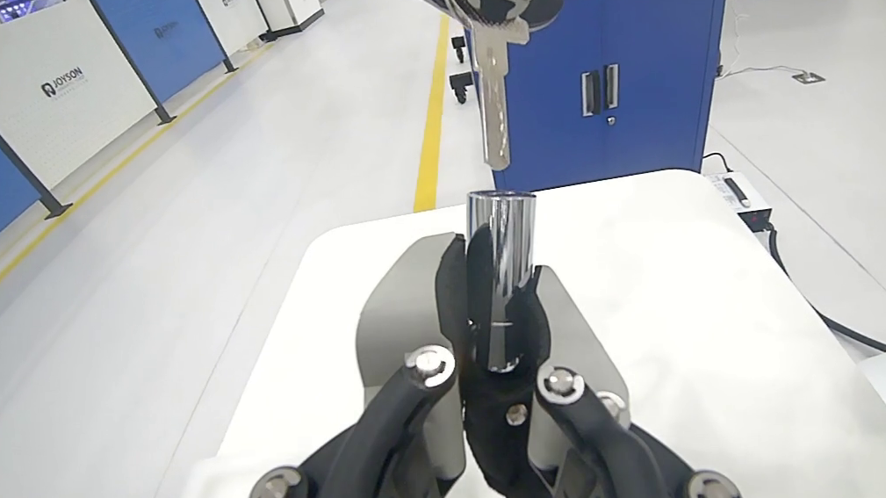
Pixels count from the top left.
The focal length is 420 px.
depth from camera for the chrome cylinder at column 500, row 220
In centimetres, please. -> Around 11.8 centimetres.
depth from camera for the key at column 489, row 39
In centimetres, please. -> Around 11.5 centimetres.
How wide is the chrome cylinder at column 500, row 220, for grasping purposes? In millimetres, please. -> Around 18 millimetres.
